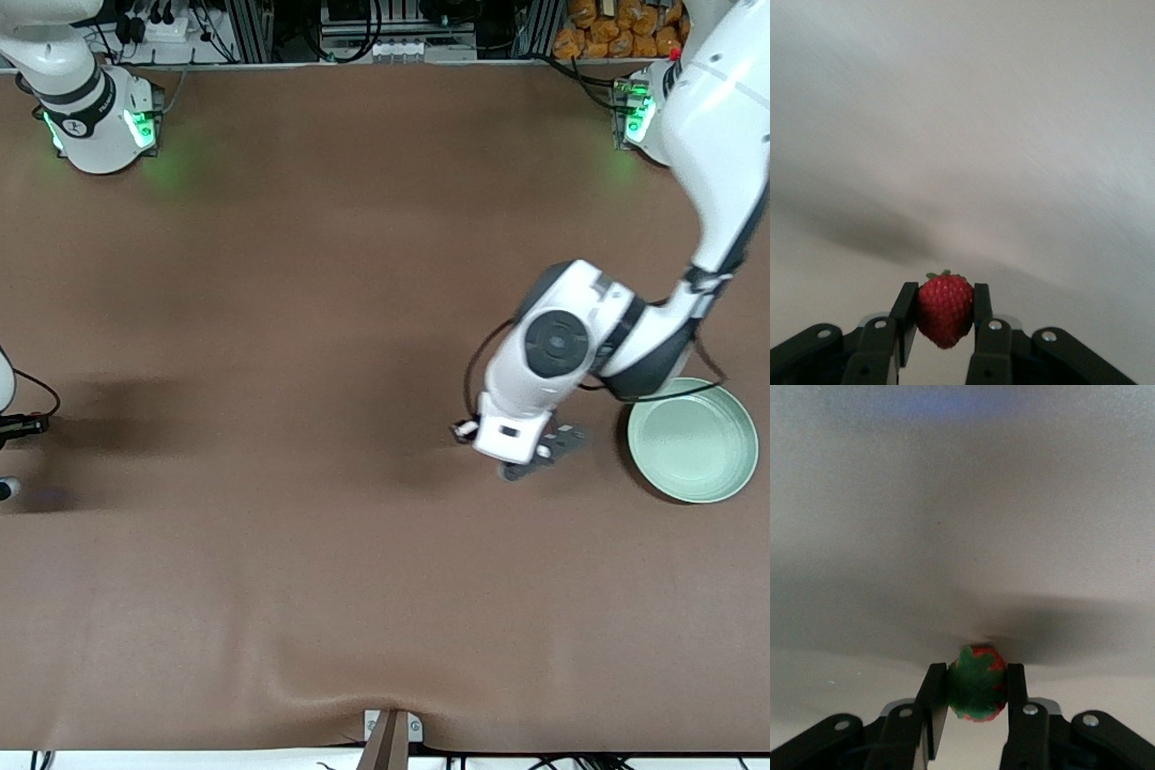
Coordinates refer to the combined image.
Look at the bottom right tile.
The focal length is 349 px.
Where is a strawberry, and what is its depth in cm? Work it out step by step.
Pixel: (978, 695)
Edge pixels: (976, 644), (976, 721)
Apparent span = 721 - 644 = 77 px
Physical span ~ 3.2 cm
Depth = focal length * physical span / apparent span = 349 * 3.2 / 77 = 14.5 cm
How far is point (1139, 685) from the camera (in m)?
0.167
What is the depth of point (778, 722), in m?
0.212
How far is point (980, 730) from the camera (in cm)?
19.5
